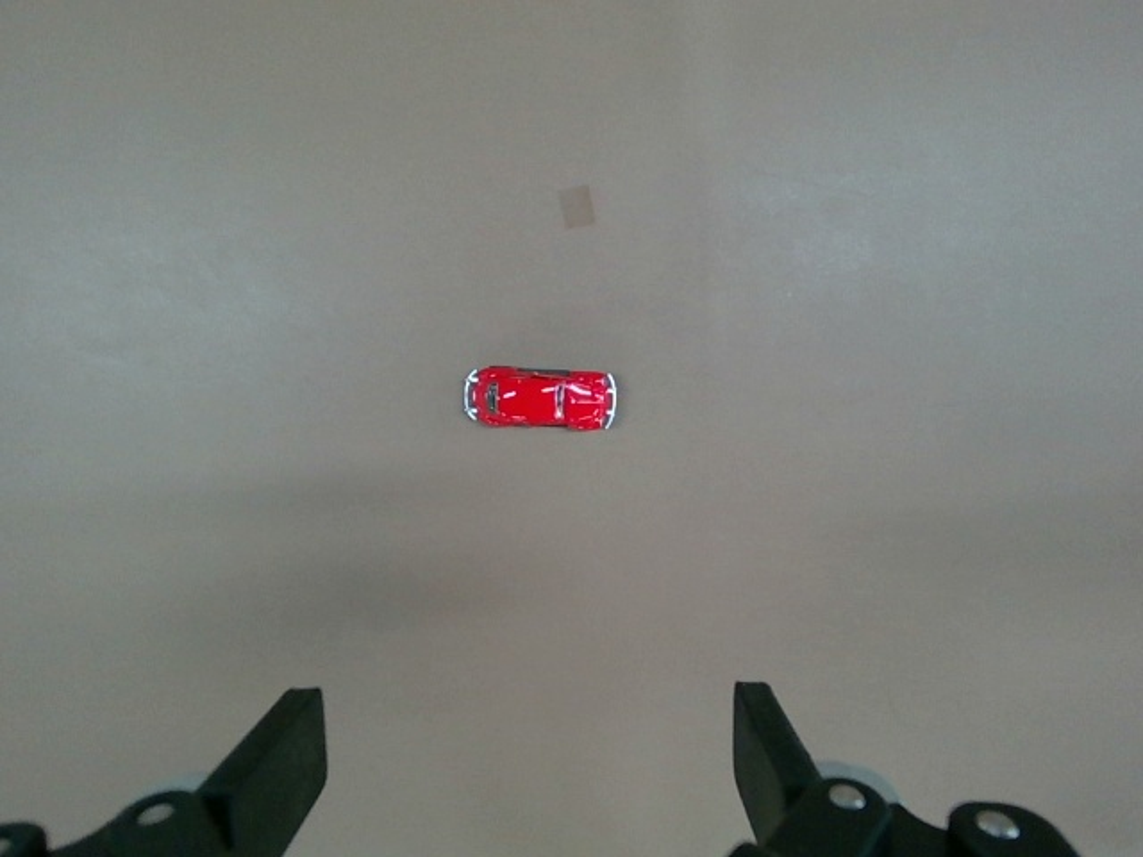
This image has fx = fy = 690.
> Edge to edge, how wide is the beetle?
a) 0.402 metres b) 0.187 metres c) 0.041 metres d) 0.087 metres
c)
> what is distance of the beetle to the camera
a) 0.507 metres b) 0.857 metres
a)
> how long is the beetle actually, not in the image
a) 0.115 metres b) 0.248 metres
a)
